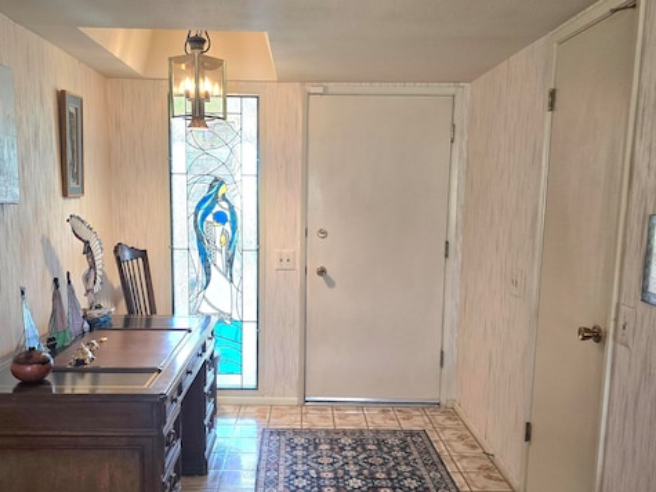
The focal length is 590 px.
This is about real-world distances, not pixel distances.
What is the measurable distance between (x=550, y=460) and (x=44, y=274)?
246 centimetres

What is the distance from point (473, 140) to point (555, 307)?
158 centimetres

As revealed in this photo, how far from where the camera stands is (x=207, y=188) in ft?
12.8

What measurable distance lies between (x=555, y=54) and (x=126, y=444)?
232 centimetres

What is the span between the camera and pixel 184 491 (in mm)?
2804

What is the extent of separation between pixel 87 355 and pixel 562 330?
1.94 meters

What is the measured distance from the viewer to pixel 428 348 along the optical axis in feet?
13.3

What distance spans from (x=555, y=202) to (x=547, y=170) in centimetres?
17

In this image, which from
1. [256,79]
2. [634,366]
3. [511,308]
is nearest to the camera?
[634,366]

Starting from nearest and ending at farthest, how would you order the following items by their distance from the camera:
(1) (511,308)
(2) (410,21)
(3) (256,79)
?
1. (2) (410,21)
2. (1) (511,308)
3. (3) (256,79)

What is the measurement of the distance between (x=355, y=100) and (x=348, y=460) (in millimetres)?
2230

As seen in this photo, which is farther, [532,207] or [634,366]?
[532,207]

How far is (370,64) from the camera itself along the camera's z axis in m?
3.32

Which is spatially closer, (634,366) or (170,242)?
(634,366)

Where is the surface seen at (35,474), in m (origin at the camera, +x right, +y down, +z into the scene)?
(-1.01, 0.79, 1.95)

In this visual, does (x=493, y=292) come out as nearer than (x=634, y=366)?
No

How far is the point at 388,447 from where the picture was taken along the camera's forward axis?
3.39 meters

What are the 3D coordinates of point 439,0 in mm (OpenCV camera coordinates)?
(394, -868, 2187)

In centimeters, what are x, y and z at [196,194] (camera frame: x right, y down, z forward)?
(-87, -34, 390)

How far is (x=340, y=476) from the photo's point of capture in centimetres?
301

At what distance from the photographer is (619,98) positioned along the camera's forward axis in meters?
2.13

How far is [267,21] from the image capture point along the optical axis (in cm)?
247

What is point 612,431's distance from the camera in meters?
2.06
